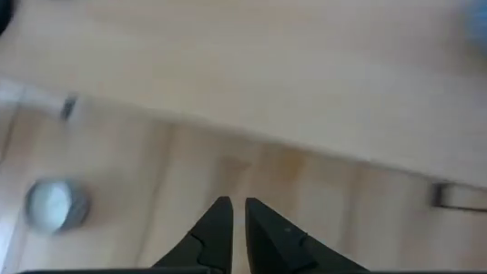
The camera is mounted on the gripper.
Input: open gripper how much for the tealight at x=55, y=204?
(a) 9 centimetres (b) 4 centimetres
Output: a
